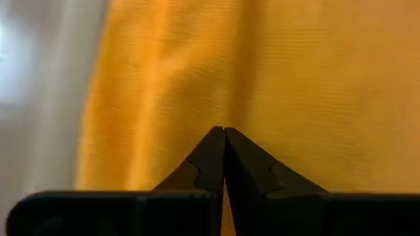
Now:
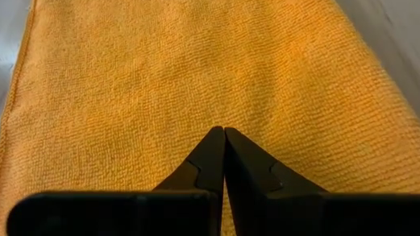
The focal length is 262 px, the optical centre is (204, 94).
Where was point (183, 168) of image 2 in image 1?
on the gripper
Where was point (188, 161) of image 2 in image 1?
on the gripper
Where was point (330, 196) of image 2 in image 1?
on the gripper
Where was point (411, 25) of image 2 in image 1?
out of view
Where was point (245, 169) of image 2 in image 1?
on the gripper
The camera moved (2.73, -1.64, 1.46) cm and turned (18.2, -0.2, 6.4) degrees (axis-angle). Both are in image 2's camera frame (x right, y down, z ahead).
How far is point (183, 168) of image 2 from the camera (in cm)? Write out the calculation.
Same point in image 1: it moves with the camera, so can't triangulate
Depth: about 6.9 cm
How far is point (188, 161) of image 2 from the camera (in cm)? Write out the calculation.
Same point in image 1: it moves with the camera, so can't triangulate
Depth: about 7.3 cm
